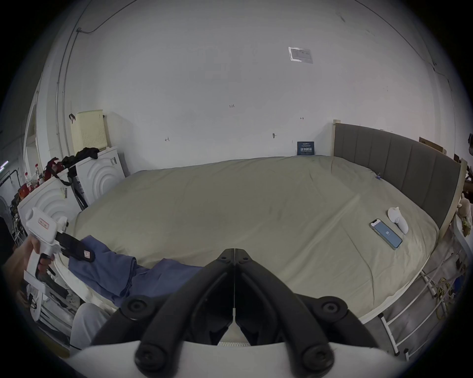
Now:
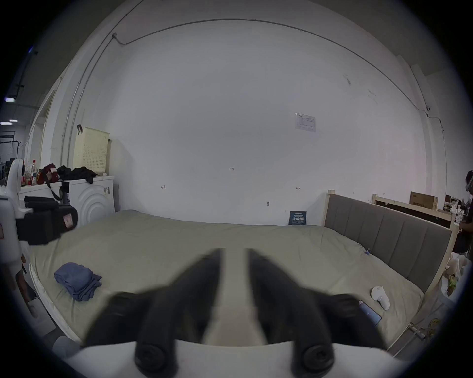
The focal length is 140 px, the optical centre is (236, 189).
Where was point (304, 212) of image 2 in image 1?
[312, 143]
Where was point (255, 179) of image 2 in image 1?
[257, 112]
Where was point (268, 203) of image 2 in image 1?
[274, 134]
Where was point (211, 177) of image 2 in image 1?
[213, 117]
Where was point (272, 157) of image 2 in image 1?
[271, 89]
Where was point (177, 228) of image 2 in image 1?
[187, 172]
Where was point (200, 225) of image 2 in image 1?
[209, 164]
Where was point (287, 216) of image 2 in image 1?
[295, 147]
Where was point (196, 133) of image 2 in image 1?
[190, 80]
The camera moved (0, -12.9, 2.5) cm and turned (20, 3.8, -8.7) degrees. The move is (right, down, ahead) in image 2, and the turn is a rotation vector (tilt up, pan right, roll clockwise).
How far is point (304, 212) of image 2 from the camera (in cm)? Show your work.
Same point in image 1: (312, 143)
Lens distortion: too large to triangulate
Depth ≈ 121.4 cm
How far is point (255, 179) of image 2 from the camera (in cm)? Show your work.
Same point in image 1: (257, 112)
Lens distortion: too large to triangulate
Depth ≈ 118.5 cm
